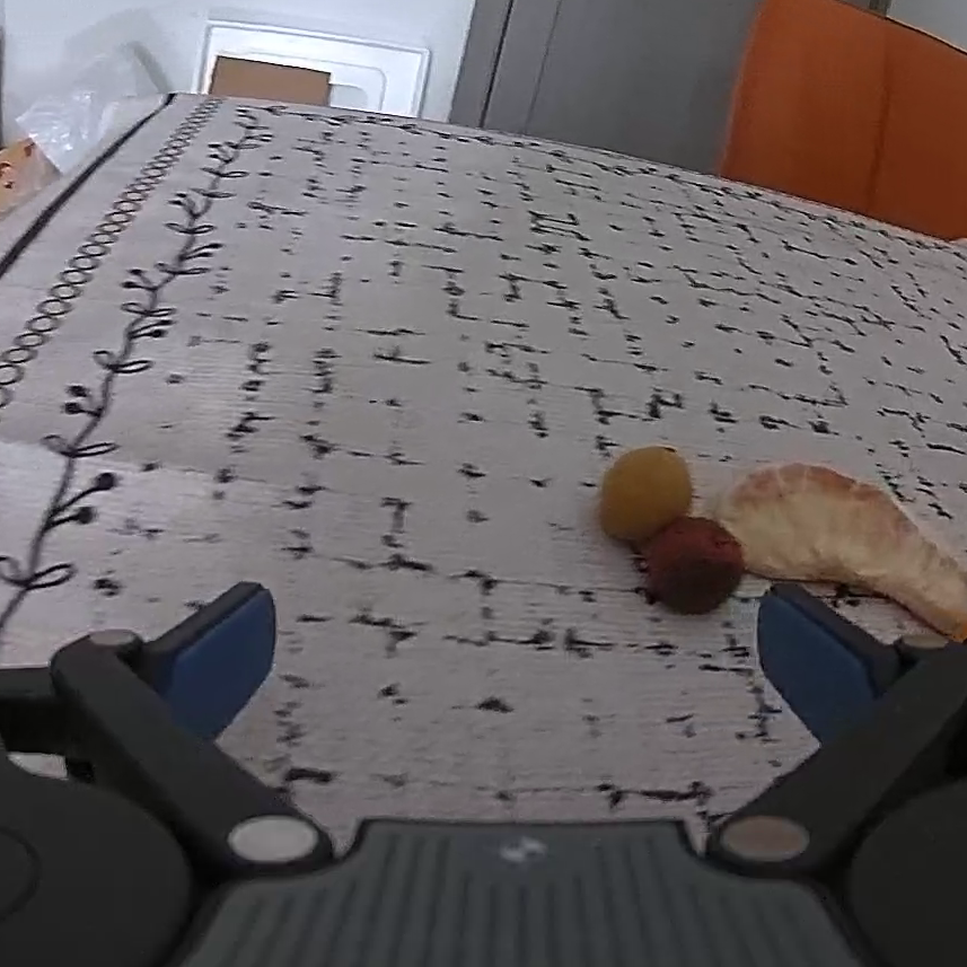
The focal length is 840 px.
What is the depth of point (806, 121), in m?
0.754
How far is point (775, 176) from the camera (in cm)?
73.8
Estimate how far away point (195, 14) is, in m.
1.479
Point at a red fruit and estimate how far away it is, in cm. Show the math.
Position in the image: (694, 562)
Opposite edges: (652, 602), (729, 535)
Apparent size = √((729 − 652)² + (602 − 535)²) = 102 px
Actual size ≈ 2.6 cm
Distance = focal length × actual size ÷ apparent size = 840 × 2.6 ÷ 102 = 21.4 cm
